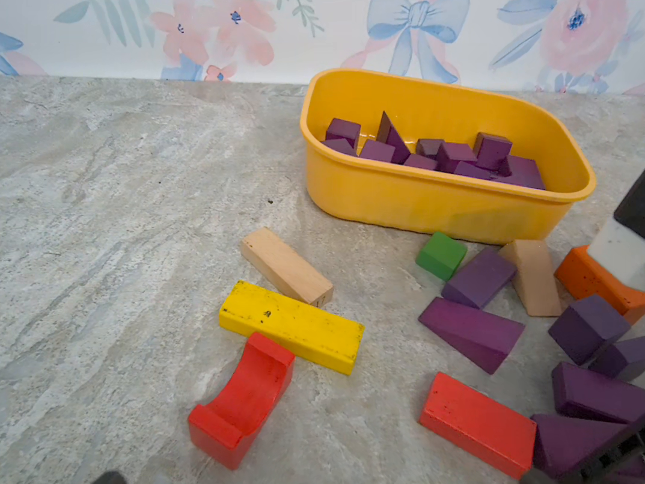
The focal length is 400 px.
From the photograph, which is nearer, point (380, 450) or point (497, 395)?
point (380, 450)

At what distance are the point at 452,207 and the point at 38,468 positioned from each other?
0.30 m

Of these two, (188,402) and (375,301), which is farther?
(375,301)

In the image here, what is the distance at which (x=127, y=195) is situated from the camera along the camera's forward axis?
0.34m

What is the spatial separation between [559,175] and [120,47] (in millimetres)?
502

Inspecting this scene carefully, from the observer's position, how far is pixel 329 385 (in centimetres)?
24.5

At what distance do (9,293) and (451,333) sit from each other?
292 millimetres

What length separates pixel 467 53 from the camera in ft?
1.96

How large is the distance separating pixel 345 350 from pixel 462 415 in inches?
2.94

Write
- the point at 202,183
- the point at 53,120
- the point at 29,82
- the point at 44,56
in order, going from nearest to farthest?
1. the point at 202,183
2. the point at 53,120
3. the point at 29,82
4. the point at 44,56

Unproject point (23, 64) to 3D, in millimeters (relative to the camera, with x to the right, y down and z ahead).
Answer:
(-351, -195, 484)

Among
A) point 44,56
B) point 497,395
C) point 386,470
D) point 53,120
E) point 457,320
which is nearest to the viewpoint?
point 386,470

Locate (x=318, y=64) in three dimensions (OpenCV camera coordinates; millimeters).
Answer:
(-5, -225, 557)

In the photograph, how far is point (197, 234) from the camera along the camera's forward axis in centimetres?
32.0

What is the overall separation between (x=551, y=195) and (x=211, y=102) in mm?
360

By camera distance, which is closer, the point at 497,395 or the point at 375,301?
the point at 497,395

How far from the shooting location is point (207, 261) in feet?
0.99

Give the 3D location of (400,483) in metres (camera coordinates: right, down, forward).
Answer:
(0.041, 0.120, 0.211)

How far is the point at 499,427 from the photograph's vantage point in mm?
224

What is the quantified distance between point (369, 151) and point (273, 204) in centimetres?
10.0

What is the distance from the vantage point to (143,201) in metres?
0.34

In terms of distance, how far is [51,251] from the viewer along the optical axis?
0.954ft

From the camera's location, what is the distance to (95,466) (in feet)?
0.66
